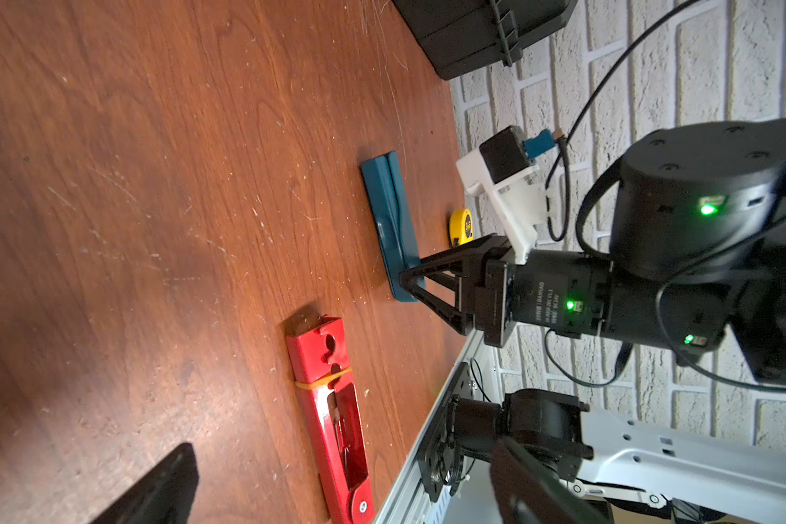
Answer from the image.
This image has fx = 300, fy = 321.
Question: To have a horizontal scan of the image reach the yellow tape measure at (460, 226) before the red slotted pliers at (329, 421), should it begin at the left or right edge?
(A) right (B) left
Answer: A

Question: At a constant speed, which of the yellow tape measure at (460, 226) or the red slotted pliers at (329, 421) would the camera reach later if heading straight for it?
(A) the red slotted pliers (B) the yellow tape measure
Answer: B

Question: Were this image turned on its side clockwise, would the yellow tape measure at (460, 226) be shown above or below the red slotted pliers at (329, 421)?
(A) above (B) below
Answer: B

Question: Sweeping a ruler's edge top-to-bottom across the picture, which object does it meet first, the red slotted pliers at (329, 421) or the yellow tape measure at (460, 226)?
(A) the red slotted pliers (B) the yellow tape measure
Answer: B

